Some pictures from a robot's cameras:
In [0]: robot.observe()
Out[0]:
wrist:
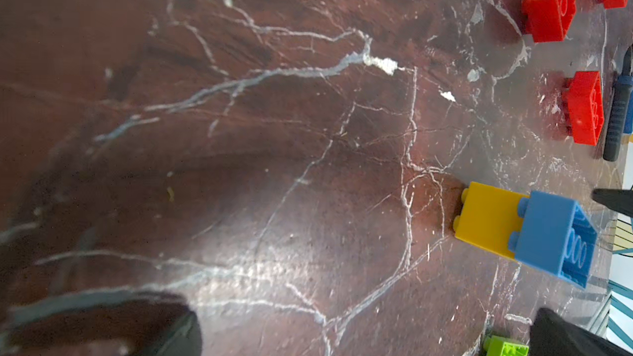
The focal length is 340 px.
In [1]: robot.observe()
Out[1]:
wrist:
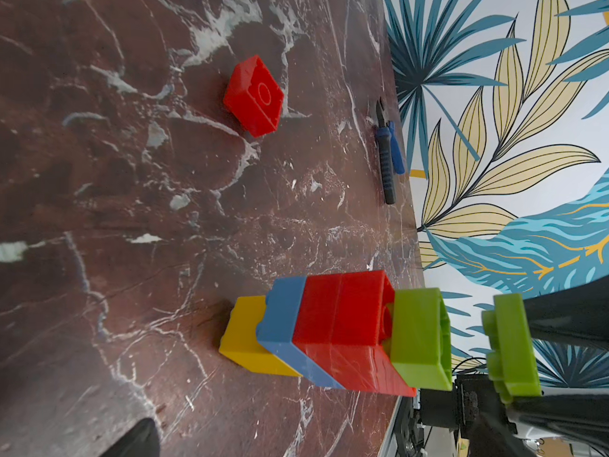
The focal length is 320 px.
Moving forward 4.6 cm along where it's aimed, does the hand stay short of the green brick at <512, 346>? no
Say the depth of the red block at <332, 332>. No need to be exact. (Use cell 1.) 13 cm
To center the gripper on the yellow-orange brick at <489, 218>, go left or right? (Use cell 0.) right
